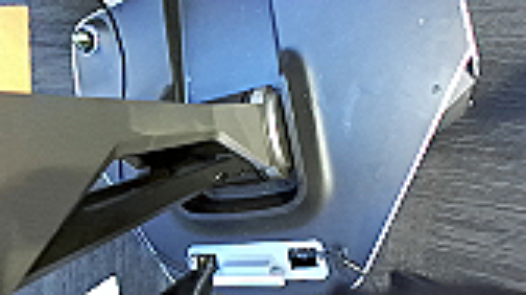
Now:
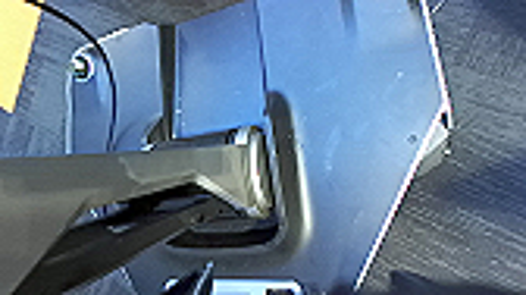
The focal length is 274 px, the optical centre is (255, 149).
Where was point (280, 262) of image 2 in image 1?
[301, 222]
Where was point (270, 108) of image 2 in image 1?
[284, 67]
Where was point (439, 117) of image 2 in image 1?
[465, 64]
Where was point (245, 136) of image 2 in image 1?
[261, 96]
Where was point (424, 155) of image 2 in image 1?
[446, 107]
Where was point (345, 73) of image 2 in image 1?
[362, 25]
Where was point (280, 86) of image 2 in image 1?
[293, 43]
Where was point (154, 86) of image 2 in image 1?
[162, 54]
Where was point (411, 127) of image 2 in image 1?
[434, 76]
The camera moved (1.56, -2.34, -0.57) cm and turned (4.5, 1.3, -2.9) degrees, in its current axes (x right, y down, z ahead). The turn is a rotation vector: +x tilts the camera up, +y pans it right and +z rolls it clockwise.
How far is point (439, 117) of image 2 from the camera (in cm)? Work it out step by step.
Match in image 1: (465, 64)
Lens distortion: small
With the camera's turn undone = (465, 64) rotated by (-4.5, -1.3, 2.9) degrees = (455, 98)
Parallax in y = 98 - 117 = -19 px
Pixels from centre = 98 - 149 = -51 px
Depth = (focal length * move down - pixels from centre * move ahead) / parallax = (274 * (-2.34) - (-51) * (-0.57)) / (-19) = (-641.16 - 29.07) / (-19) = -670.23 / (-19) = 35.3 cm
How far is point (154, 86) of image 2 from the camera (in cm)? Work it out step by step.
Match in image 1: (162, 54)
Lens distortion: small
With the camera's turn undone = (162, 54) rotated by (-4.5, -1.3, 2.9) degrees = (162, 72)
Parallax in y = 72 - 86 = -14 px
Pixels from centre = 72 - 149 = -77 px
Depth = (focal length * move down - pixels from centre * move ahead) / parallax = (274 * (-2.34) - (-77) * (-0.57)) / (-14) = (-641.16 - 43.89) / (-14) = -685.05 / (-14) = 48.9 cm
